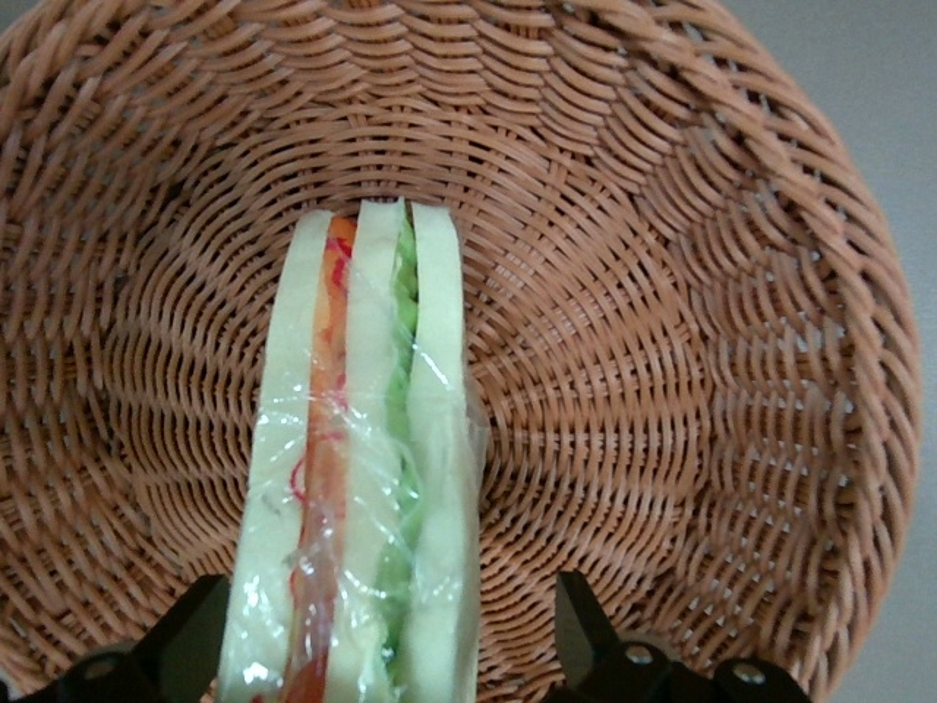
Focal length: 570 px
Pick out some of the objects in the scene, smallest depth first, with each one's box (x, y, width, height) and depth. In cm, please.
- wrapped sandwich: [218, 201, 265, 502], 11.3 cm
- brown wicker basket: [0, 0, 919, 702], 18.4 cm

